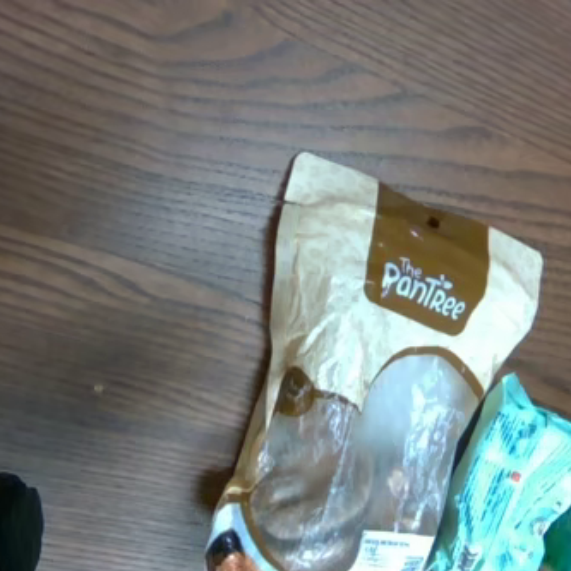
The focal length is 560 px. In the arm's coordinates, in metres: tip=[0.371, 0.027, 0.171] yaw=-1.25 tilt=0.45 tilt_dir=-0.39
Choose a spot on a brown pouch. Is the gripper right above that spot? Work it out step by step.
Brown pouch: at (405, 283)
Spot straight below the gripper: (186, 336)
Offset right in the picture ≈ 0.099 m
Offset up in the picture ≈ 0.026 m
Picture right, in the arm's axes = (cos(yaw), sin(yaw)) = (cos(-1.25), sin(-1.25)) = (0.315, -0.949)
Picture up, in the arm's axes = (-sin(yaw), cos(yaw)) = (0.949, 0.315)
Move = offset right × picture right + offset up × picture up = 0.099 × (0.315, -0.949) + 0.026 × (0.949, 0.315) = (0.056, -0.086) m
New position = tip + move = (0.371, 0.027) + (0.056, -0.086) = (0.427, -0.059) m
Length of the move = √(0.056² + (-0.086)²) = 0.103 m
Lined up (within 0.02 m)? 0.103 ≥ 0.02, so no
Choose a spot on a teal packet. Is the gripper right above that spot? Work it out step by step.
Teal packet: at (530, 460)
Spot straight below the gripper: (186, 336)
Offset right in the picture ≈ 0.177 m
Offset up in the picture ≈ -0.070 m
Picture right, in the arm's axes = (cos(yaw), sin(yaw)) = (cos(-1.25), sin(-1.25)) = (0.315, -0.949)
Picture up, in the arm's axes = (-sin(yaw), cos(yaw)) = (0.949, 0.315)
Move = offset right × picture right + offset up × picture up = 0.177 × (0.315, -0.949) + (-0.070) × (0.949, 0.315) = (-0.011, -0.190) m
New position = tip + move = (0.371, 0.027) + (-0.011, -0.190) = (0.360, -0.163) m
Length of the move = √((-0.011)² + (-0.190)²) = 0.190 m
Lined up (within 0.02 m)? 0.190 ≥ 0.02, so no
